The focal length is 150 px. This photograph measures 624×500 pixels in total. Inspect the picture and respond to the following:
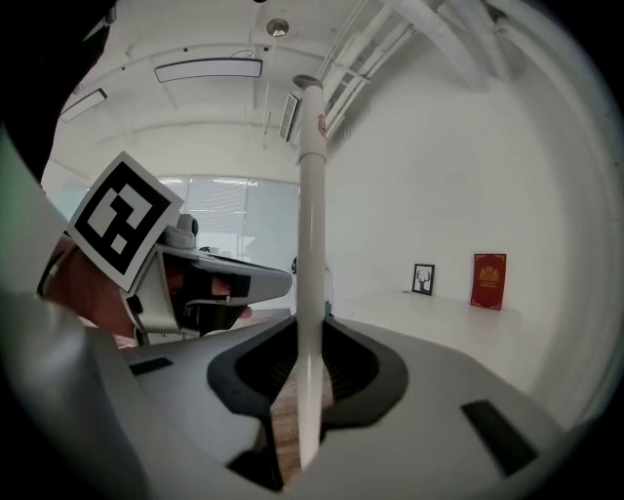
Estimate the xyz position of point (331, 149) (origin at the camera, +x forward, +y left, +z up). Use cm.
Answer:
(226.8, -32.0, 165.9)

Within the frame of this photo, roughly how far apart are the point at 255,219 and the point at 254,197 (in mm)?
394

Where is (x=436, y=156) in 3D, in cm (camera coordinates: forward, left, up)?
(73.9, -83.7, 61.1)

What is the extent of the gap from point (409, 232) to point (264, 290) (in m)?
1.178

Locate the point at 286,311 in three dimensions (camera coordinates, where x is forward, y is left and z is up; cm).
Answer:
(240.1, 46.8, -111.2)

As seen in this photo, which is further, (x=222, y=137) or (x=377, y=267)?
(x=222, y=137)

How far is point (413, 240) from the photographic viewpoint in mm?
966

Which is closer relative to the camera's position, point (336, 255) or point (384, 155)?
point (384, 155)

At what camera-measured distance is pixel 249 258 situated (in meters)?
2.397

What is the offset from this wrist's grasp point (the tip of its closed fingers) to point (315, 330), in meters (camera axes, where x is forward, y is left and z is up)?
(-0.009, -0.008, -0.007)

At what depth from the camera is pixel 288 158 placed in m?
2.667

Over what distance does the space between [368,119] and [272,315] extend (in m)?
3.011

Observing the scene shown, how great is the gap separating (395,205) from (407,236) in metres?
0.293

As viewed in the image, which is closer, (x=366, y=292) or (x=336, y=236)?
(x=366, y=292)

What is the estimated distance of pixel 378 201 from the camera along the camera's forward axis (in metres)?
1.320

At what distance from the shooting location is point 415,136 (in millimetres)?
855

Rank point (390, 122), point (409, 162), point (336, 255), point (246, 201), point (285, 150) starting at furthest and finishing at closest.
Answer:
point (285, 150), point (246, 201), point (336, 255), point (390, 122), point (409, 162)

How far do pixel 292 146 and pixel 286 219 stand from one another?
1.557 m

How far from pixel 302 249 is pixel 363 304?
2.486ft

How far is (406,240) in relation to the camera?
103.6 centimetres

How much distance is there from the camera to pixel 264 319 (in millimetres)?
2036

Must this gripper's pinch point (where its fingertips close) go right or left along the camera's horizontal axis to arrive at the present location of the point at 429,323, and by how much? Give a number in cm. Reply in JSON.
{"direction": "right", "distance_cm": 46.2}

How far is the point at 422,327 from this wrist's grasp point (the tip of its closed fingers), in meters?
0.579

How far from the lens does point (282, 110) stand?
1987 mm

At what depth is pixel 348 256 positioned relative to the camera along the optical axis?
1796mm

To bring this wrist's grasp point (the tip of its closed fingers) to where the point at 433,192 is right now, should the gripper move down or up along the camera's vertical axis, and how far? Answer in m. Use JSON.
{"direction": "up", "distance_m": 0.414}

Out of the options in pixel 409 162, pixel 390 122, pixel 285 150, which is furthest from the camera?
pixel 285 150
